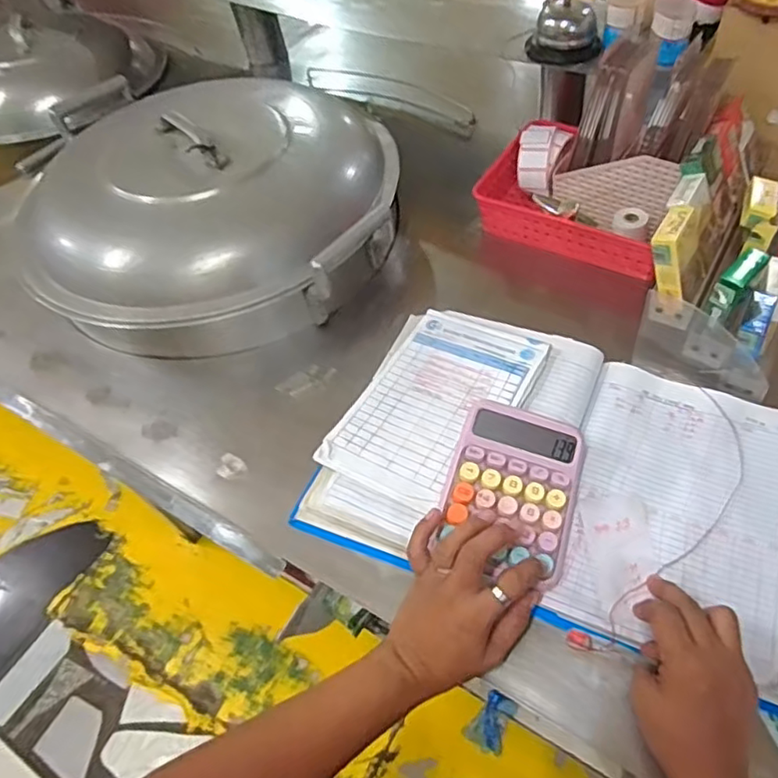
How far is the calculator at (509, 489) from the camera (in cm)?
53.1
